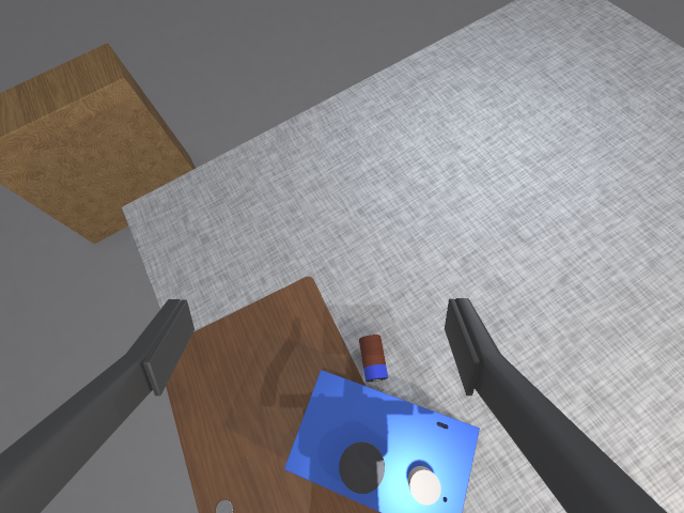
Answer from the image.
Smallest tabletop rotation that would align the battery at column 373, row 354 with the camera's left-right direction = 82°
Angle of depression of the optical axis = 65°
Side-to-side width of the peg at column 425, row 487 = 3 centimeters
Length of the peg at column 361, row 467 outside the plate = 2 centimeters
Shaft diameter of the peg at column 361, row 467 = 5 centimeters
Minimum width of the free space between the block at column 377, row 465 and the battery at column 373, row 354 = 1 centimeter
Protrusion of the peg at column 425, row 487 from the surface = 5 centimeters
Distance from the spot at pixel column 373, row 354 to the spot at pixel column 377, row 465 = 14 centimeters
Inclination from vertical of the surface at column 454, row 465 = 90°
